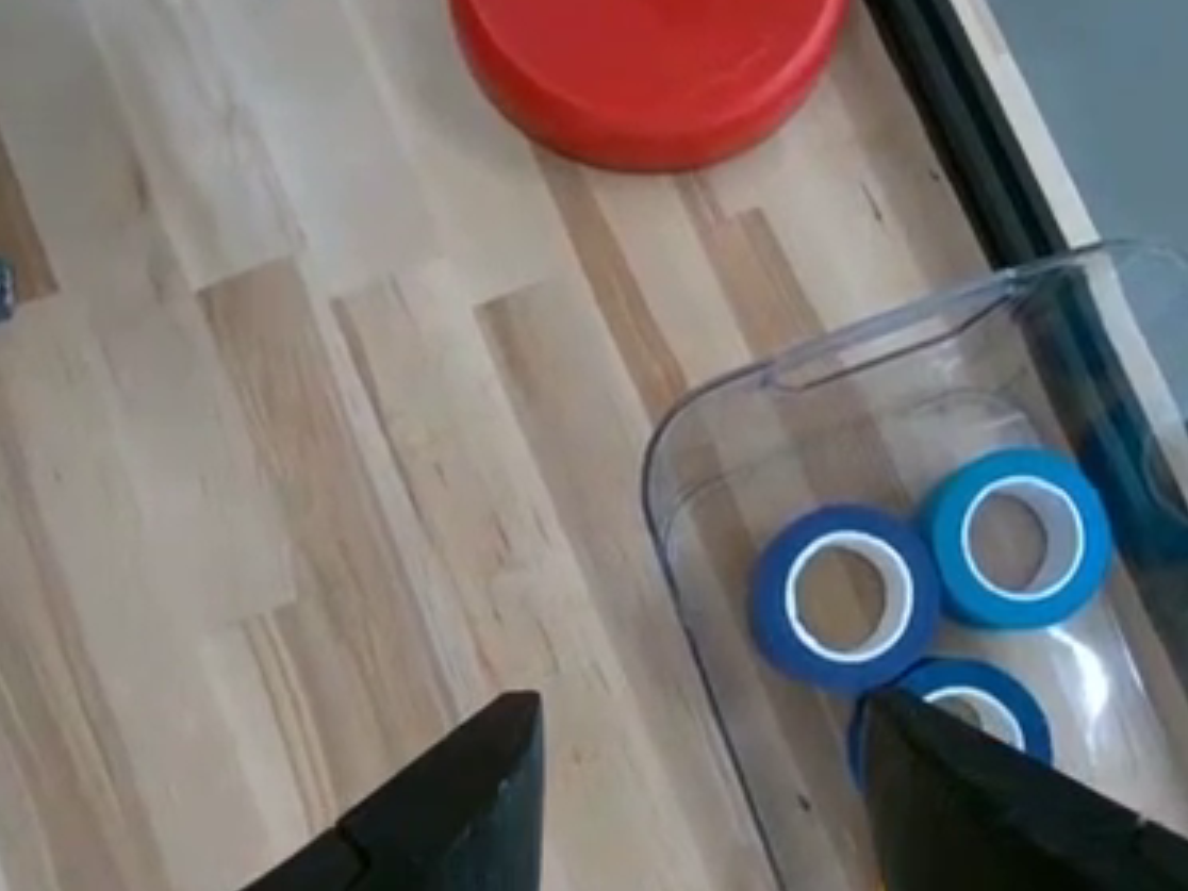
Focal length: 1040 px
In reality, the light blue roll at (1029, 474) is 2.4 inches wide.
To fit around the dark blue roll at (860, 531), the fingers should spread 2.5 inches.
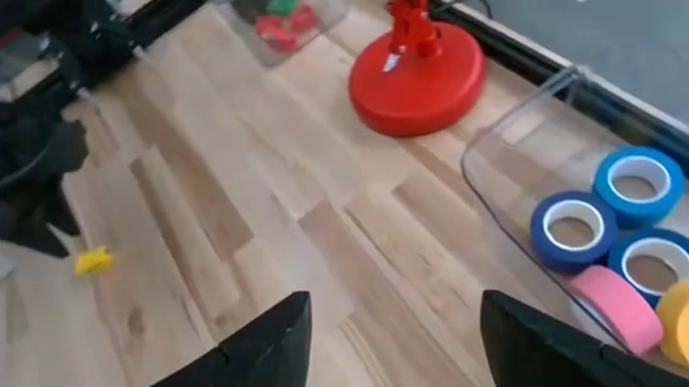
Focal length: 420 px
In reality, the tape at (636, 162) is 2.4 inches wide.
